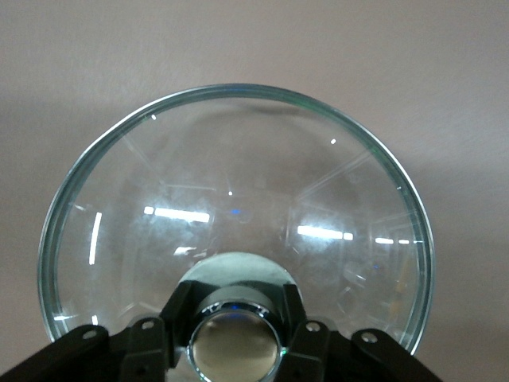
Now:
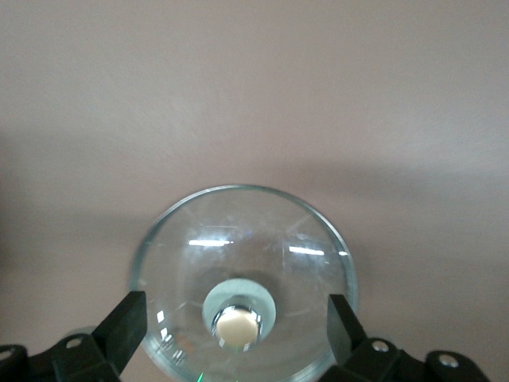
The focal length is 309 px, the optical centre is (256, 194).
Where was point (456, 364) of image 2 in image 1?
on the gripper
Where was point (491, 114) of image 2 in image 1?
out of view
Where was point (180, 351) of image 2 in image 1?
hidden
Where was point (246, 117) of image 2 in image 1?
[237, 30]
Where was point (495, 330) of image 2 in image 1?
out of view
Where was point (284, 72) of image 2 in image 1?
out of view
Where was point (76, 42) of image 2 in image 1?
out of view
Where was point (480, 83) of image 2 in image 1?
out of view
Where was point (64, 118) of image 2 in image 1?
out of view
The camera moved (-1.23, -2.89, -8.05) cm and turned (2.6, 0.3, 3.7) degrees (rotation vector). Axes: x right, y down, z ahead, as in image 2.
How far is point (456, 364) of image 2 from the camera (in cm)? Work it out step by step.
Same point in image 1: it moves with the camera, so can't triangulate
Depth by eye ≈ 9.4 cm
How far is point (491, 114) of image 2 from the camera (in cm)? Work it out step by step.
Same point in image 1: out of view, so can't triangulate
Depth by eye ≈ 29.7 cm
